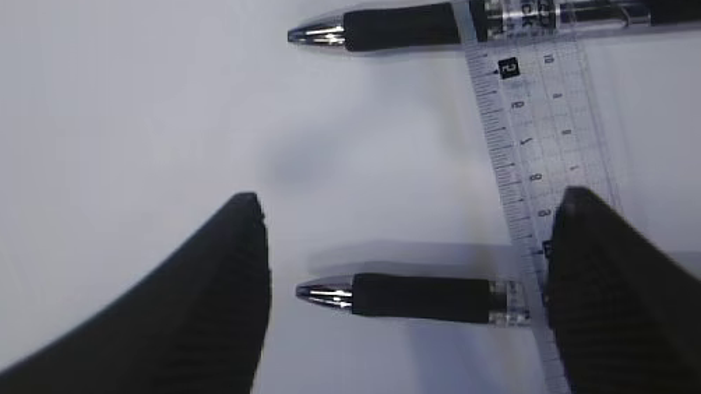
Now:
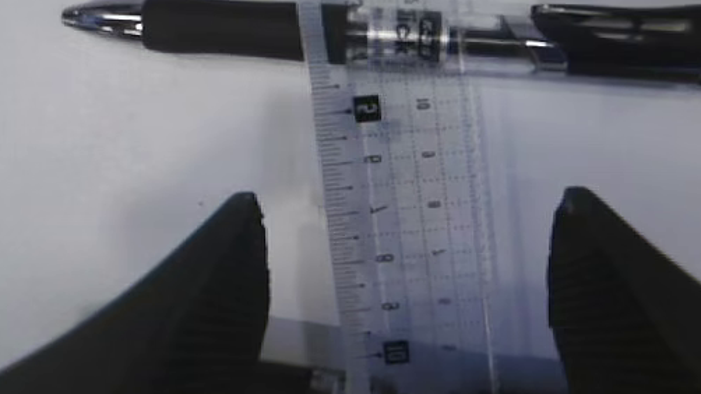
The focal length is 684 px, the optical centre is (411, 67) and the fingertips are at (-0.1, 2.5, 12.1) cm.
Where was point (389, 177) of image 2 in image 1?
[531, 116]
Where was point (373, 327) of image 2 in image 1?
[533, 231]
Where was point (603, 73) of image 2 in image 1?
[678, 19]
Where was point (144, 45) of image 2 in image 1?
[347, 49]
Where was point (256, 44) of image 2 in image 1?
[426, 33]
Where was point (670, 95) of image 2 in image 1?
out of view
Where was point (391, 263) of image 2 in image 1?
[541, 180]
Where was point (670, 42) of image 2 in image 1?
out of view
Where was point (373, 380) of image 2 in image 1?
[539, 273]
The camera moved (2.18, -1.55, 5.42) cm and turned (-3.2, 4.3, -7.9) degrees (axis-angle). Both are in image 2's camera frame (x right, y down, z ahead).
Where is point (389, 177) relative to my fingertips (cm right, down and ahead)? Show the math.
In image 1: (531, 116)
Lens distortion: small
Without the rotation = (531, 116) rotated by (3.2, -4.3, 7.9) degrees = (473, 90)
Shift in y = 90 − 177 = -87 px
Pixels from centre = 90 − 67 = 23 px
Depth = (focal length × move down − pixels from centre × move ahead) ÷ shift = (684 × (-1.55) − 23 × 5.42) ÷ (-87) = (-1060.2 − 124.66) ÷ (-87) = -1184.86 ÷ (-87) = 13.6 cm
Right of the camera = (x − centre x) × depth ÷ focal length = (389 − 411) × 13.6 ÷ 684 = -0.4 cm
Down from the camera = (y − centre y) × depth ÷ focal length = (177 − 67) × 13.6 ÷ 684 = 2.2 cm
From the fingertips = (right, down, depth) − fingertips = (-0.4, 2.2, 13.6) − (-0.1, 2.5, 12.1) = (-0.3, -0.3, 1.5) cm
Between the fingers? no
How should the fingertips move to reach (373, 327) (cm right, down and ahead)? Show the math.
In image 1: (533, 231)
Lens distortion: small
Without the rotation = (533, 231) rotated by (3.2, -4.3, 7.9) degrees = (459, 201)
Shift in y = 201 − 327 = -126 px
Pixels from centre = 201 − 67 = 134 px
Depth = (focal length × move down − pixels from centre × move ahead) ÷ shift = (684 × (-1.55) − 134 × 5.42) ÷ (-126) = (-1060.2 − 726.28) ÷ (-126) = -1786.48 ÷ (-126) = 14.2 cm
Right of the camera = (x − centre x) × depth ÷ focal length = (373 − 411) × 14.2 ÷ 684 = -0.8 cm
Down from the camera = (y − centre y) × depth ÷ focal length = (327 − 67) × 14.2 ÷ 684 = 5.4 cm
From the fingertips = (right, down, depth) − fingertips = (-0.8, 5.4, 14.2) − (-0.1, 2.5, 12.1) = (-0.7, 2.9, 2.1) cm
Between the fingers? no
